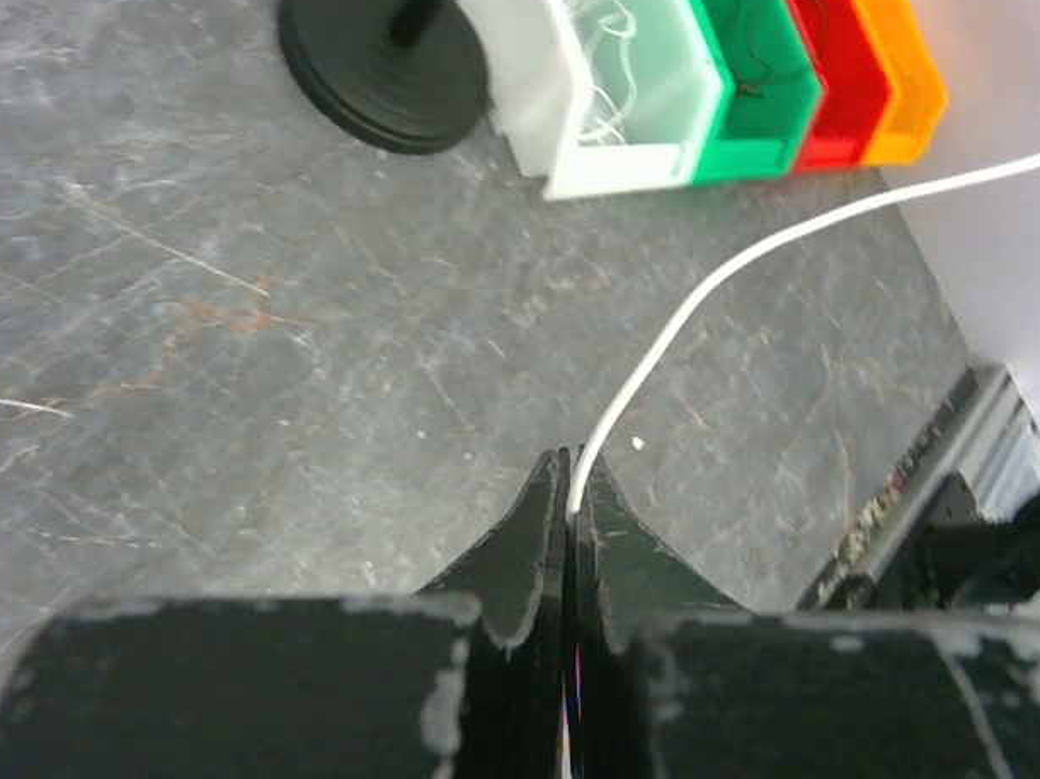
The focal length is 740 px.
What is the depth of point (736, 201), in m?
0.559
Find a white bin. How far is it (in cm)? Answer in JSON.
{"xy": [668, 114], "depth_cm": 46.4}
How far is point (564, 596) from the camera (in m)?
0.081
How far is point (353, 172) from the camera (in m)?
0.363
